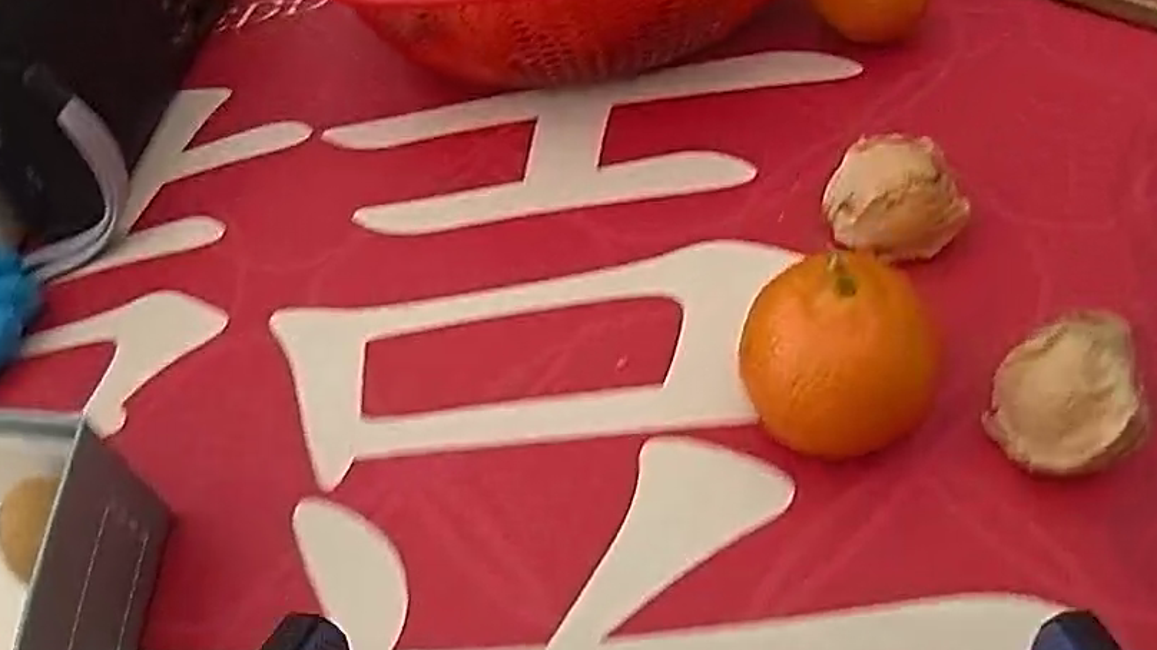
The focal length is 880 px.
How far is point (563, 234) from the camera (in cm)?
20.1
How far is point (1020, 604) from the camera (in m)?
0.141
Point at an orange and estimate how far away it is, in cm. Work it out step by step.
Position in the image: (839, 342)
Edge pixels: (793, 265), (884, 446)
Span in the image = sqrt((884 - 793)^2 + (446 - 265)^2) = 203 px
Real span ≈ 3.5 cm
Depth = focal length * real span / span in the image = 880 * 3.5 / 203 = 15.2 cm
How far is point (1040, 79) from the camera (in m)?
0.222
